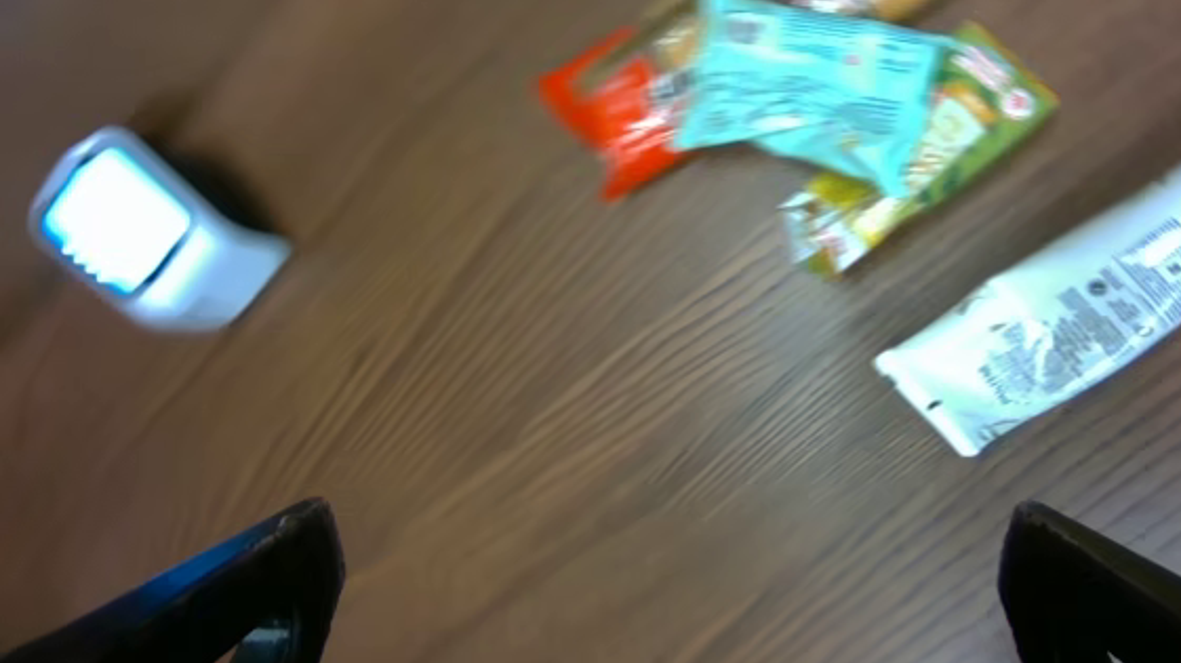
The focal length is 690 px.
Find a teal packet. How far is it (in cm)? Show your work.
Position in the image: (811, 81)
Edges: (694, 66), (926, 117)
Apparent span = sqrt((926 - 694)**2 + (117 - 66)**2) = 238 px
Physical span ~ 12.3 cm
Depth = focal length * physical span / apparent span = 690 * 12.3 / 238 = 35.7 cm
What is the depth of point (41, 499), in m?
0.60
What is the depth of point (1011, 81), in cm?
31.4
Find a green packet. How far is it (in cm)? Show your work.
Position in the image: (994, 102)
Edges: (806, 268), (1017, 60)
Apparent span = sqrt((1017 - 806)**2 + (268 - 60)**2) = 296 px
Physical span ~ 13.7 cm
Depth = focal length * physical span / apparent span = 690 * 13.7 / 296 = 31.9 cm
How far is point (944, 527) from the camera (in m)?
0.36
